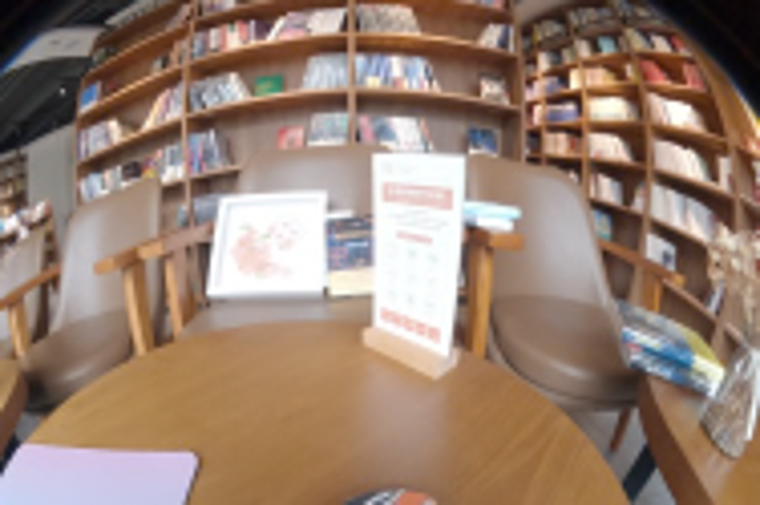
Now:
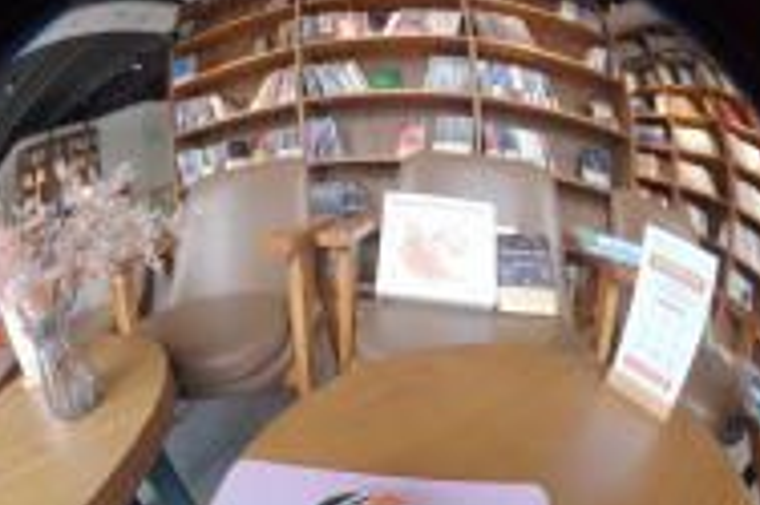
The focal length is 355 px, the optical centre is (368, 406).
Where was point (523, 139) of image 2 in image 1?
[401, 127]
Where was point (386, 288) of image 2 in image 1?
[218, 290]
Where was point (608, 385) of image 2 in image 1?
[365, 347]
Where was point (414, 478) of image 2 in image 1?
[105, 451]
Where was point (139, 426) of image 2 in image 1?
out of view
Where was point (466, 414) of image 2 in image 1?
[176, 392]
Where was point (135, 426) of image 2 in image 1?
out of view
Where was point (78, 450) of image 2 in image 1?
out of view
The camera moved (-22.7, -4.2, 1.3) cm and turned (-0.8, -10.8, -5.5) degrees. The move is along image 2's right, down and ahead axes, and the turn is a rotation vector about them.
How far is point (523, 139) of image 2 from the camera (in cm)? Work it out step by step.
Match in image 1: (401, 127)
Lens distortion: too large to triangulate
Estimated depth: about 119.6 cm
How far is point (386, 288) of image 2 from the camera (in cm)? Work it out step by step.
Match in image 1: (218, 290)
Lens distortion: too large to triangulate
Estimated depth: about 81.0 cm
